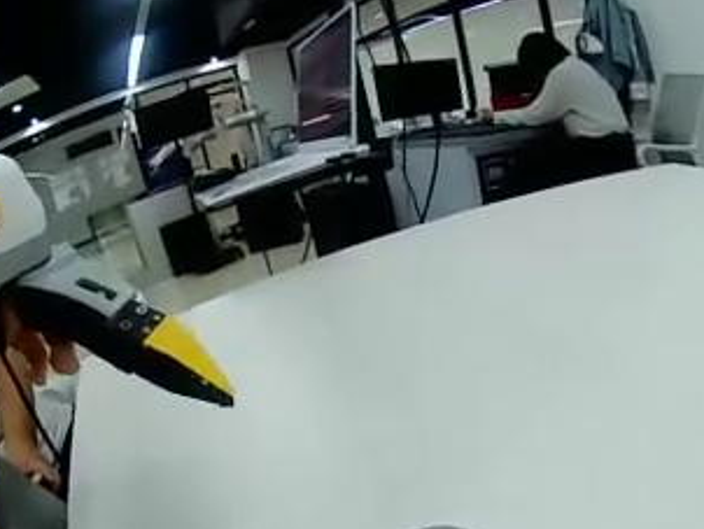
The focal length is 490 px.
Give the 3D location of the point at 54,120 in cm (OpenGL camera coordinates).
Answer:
(-317.6, 178.0, -458.0)

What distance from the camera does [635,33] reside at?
1896mm

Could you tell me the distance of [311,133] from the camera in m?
0.918

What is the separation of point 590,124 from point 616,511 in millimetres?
2033

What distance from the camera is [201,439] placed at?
0.303 m

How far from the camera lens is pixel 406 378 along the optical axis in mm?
321

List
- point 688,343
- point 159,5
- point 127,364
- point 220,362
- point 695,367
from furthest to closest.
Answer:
point 159,5 > point 220,362 > point 688,343 > point 695,367 > point 127,364

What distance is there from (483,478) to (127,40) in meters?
5.144

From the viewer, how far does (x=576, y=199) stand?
71.3cm

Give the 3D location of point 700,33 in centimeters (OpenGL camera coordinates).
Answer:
(148.6, 115.4, -163.2)

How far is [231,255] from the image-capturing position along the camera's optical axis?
3.820 m

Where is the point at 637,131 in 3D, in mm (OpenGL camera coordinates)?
(1345, 725, -2067)

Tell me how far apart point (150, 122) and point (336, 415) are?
11.649 ft

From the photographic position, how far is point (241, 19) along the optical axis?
85.7cm

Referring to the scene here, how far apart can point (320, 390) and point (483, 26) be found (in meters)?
4.138

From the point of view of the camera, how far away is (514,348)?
32.9 cm

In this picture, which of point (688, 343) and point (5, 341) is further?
point (688, 343)

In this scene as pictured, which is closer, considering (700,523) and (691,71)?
(700,523)

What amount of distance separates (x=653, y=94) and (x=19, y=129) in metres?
5.646

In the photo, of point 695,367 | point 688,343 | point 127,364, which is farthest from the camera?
point 688,343

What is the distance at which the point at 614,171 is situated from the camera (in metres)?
1.886

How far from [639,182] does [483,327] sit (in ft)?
2.025

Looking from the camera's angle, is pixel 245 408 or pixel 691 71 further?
pixel 691 71
